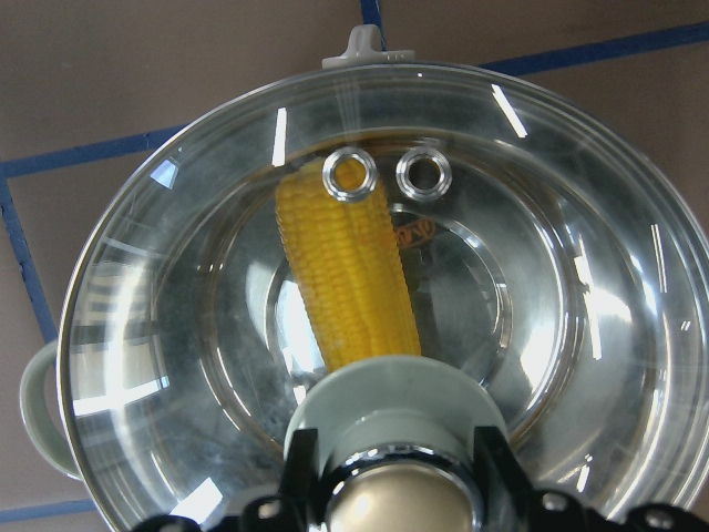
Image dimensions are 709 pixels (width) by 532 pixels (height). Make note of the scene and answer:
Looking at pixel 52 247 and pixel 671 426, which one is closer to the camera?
pixel 671 426

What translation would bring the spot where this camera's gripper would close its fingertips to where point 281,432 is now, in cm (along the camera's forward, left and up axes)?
(12.3, 5.5, -3.4)

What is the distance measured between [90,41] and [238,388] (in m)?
0.21

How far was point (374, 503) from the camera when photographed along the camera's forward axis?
13.2cm

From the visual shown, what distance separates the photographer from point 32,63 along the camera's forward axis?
292mm

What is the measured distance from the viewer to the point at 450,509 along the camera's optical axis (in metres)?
0.13

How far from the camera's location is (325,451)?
15.1 centimetres

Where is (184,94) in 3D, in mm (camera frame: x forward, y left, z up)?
(295, 102, 97)

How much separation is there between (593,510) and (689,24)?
0.28 metres

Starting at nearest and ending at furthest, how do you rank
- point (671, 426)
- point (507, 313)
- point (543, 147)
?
1. point (543, 147)
2. point (671, 426)
3. point (507, 313)

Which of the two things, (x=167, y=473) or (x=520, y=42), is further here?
(x=520, y=42)

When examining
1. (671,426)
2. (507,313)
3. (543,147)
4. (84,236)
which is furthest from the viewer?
(84,236)

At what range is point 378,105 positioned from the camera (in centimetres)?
17.3

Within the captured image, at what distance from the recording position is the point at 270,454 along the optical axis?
0.26 metres

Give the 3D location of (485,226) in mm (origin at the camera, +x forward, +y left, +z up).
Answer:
(265, -65, 19)

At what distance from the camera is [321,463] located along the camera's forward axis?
0.487 feet

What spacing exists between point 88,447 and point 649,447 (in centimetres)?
21.9

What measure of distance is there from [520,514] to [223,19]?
280 millimetres

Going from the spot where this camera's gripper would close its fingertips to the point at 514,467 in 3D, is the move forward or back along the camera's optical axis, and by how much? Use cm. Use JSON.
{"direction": "back", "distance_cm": 3.2}

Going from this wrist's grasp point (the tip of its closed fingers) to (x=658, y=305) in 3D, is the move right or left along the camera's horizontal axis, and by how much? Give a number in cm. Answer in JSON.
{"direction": "right", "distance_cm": 10.1}

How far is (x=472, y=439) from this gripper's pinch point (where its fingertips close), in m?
0.03

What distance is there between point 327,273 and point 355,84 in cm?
8.3

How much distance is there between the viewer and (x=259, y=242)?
0.26 meters

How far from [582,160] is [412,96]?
6.2cm

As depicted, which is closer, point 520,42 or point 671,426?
point 671,426

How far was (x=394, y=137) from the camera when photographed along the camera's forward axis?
189 mm

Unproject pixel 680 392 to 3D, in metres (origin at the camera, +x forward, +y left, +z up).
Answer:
(0.197, -0.123, -0.050)
